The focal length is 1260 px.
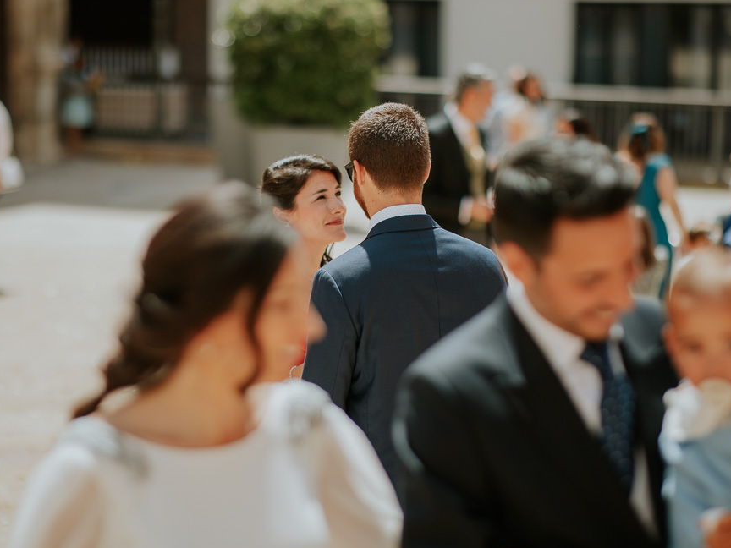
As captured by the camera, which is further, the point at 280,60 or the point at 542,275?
the point at 280,60

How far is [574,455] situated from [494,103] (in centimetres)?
1405

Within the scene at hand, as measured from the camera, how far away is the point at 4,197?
18.2 metres

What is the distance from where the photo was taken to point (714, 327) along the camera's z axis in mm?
2165

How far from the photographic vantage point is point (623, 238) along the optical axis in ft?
6.96

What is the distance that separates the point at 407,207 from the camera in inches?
153

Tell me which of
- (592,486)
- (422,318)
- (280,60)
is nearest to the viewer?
(592,486)

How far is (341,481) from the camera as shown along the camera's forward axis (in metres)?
2.30

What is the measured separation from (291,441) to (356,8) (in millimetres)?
14151

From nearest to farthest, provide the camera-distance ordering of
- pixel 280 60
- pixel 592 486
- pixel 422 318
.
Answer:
pixel 592 486 < pixel 422 318 < pixel 280 60

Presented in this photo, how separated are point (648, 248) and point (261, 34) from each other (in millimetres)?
8967

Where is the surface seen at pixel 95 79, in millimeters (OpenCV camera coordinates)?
(-4957, -3576, 23105)

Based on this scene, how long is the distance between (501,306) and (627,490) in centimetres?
38

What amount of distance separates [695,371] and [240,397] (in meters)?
0.79

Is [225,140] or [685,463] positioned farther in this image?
[225,140]

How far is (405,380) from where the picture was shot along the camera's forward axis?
7.22ft

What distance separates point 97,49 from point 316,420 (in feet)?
75.9

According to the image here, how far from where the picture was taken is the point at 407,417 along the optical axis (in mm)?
2177

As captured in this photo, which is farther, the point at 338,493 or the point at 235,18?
the point at 235,18

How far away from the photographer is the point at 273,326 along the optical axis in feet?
7.05

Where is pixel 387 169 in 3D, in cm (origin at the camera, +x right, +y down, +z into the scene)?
(7, -33, 394)

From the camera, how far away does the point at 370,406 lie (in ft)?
12.1

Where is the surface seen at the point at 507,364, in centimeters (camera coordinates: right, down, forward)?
(24, 15, 212)
